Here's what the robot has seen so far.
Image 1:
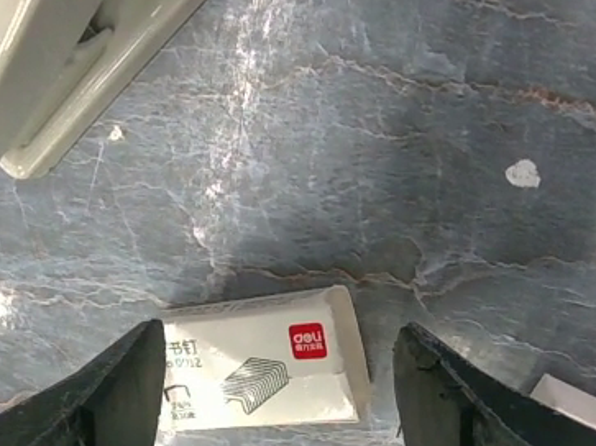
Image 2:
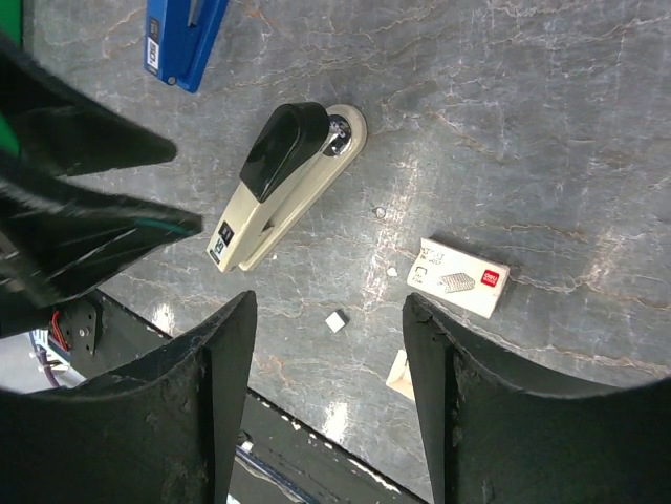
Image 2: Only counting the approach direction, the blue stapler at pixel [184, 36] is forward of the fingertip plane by 24.2 cm.
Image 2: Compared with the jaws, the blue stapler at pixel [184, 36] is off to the left.
